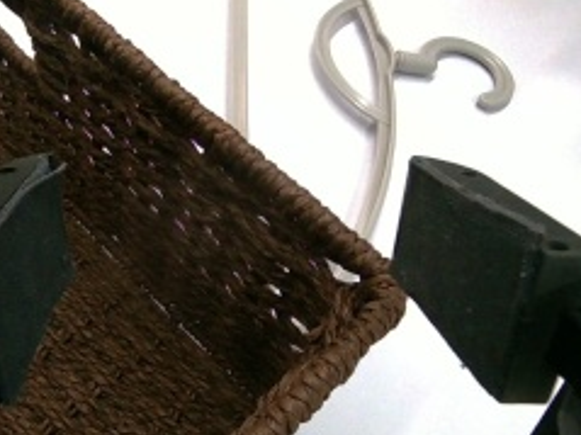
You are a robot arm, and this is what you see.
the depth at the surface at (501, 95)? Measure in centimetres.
36.3

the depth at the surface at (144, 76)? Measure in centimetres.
14.3

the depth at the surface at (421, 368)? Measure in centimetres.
24.1

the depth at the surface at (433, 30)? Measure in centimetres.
39.6

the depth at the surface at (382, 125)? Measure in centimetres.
32.3

